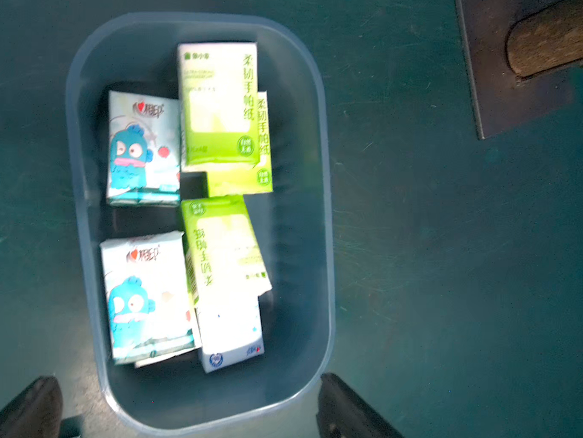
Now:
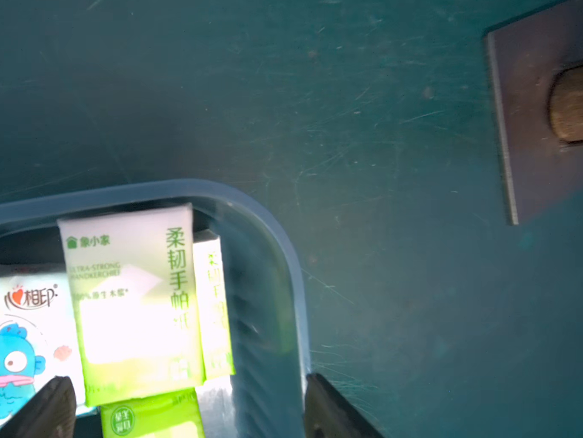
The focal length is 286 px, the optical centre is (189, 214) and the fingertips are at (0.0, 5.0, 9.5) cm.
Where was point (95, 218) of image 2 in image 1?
[201, 44]
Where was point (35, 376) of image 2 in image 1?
[146, 163]
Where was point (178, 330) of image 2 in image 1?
[246, 119]
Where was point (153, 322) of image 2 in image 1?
[231, 110]
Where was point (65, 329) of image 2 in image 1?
[166, 135]
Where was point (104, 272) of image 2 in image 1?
[205, 75]
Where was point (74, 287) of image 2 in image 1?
[187, 83]
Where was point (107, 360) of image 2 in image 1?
[203, 130]
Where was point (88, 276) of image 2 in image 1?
[196, 76]
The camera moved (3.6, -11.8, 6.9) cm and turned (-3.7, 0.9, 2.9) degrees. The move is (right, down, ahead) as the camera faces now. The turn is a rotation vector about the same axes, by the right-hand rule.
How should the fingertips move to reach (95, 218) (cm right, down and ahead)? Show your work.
Same point in image 1: (201, 44)
Lens distortion: small, but non-square pixels can throw off triangulation
Depth ≈ 11.1 cm
Right of the camera = (x - centre x) × depth / focal length = (95 - 189) × 11.1 / 286 = -3.6 cm
Down from the camera = (y - centre y) × depth / focal length = (218 - 214) × 11.1 / 286 = 0.2 cm
From the fingertips = (right, down, depth) - fingertips = (-3.6, 0.2, 11.1) - (0.0, 5.0, 9.5) = (-3.6, -4.8, 1.6) cm
Between the fingers? no
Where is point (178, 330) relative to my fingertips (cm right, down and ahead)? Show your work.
Same point in image 1: (246, 119)
Lens distortion: small
Corrected for the turn = (246, 119) rotated by (3.7, -0.9, -2.9) degrees = (237, 96)
Shift in y = 96 - 330 = -234 px
Pixels from centre = 96 - 214 = -118 px
Depth = (focal length × move down - pixels from centre × move ahead) / shift = (286 × (-11.8) - (-118) × 6.9) / (-234) = (-3374.8 - (-814.2)) / (-234) = -2560.6 / (-234) = 10.9 cm
Right of the camera ≈ -0.4 cm
Down from the camera ≈ 4.1 cm
From the fingertips = (right, down, depth) - fingertips = (-0.4, 4.1, 10.9) - (0.0, 5.0, 9.5) = (-0.4, -0.9, 1.4) cm
Between the fingers? no
